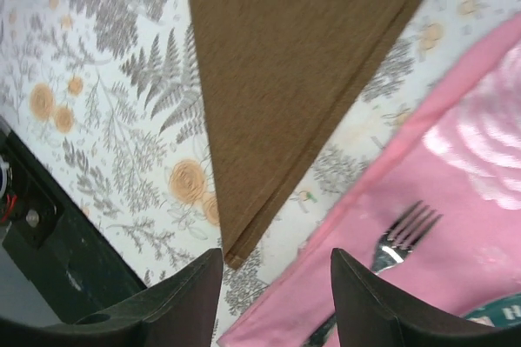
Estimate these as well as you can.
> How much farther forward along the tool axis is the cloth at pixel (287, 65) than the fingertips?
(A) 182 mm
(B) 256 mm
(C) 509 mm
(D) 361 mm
(A) 182 mm
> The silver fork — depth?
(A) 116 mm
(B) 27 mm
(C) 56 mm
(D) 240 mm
(D) 240 mm
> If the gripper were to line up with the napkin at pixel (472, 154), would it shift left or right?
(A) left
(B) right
(B) right
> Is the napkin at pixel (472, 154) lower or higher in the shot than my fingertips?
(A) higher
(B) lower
(A) higher
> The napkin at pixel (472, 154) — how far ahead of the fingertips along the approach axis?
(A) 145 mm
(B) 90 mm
(B) 90 mm
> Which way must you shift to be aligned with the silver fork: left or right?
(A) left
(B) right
(B) right
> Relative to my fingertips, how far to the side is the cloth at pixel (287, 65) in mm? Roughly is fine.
8 mm to the right
